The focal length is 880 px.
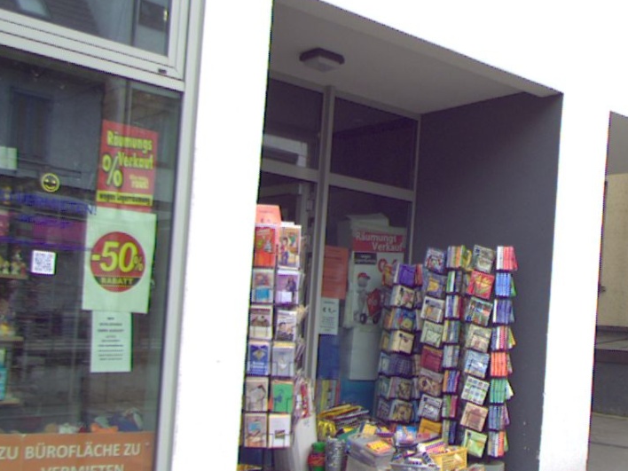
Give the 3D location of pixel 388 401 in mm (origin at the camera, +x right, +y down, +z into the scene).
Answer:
(634, 1351, 7336)

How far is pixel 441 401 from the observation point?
6.83m

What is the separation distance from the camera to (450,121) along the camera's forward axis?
769 centimetres

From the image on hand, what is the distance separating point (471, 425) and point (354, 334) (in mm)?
1620

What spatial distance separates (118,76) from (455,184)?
3.70 metres

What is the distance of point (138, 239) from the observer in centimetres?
457

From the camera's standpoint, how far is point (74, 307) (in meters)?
4.35

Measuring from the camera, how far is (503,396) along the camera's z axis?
6347mm

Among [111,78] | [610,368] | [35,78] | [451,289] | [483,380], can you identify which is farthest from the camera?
[610,368]

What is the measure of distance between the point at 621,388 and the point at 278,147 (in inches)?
212

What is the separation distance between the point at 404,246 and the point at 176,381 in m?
3.67

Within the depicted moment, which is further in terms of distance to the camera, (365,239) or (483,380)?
(365,239)

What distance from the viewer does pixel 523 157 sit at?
6928 millimetres

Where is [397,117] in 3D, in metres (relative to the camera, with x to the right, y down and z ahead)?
(0.79, -1.05, 8.27)

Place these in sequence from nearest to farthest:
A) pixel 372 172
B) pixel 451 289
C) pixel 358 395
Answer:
1. pixel 451 289
2. pixel 358 395
3. pixel 372 172

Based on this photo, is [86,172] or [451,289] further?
[451,289]

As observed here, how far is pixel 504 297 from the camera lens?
21.1 feet

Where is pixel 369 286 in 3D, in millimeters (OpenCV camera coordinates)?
(498, 445, 7807)

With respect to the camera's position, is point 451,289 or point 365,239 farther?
point 365,239

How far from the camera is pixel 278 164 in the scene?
875cm

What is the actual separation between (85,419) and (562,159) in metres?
4.26

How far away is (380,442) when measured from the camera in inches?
246

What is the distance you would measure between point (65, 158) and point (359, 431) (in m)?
3.21
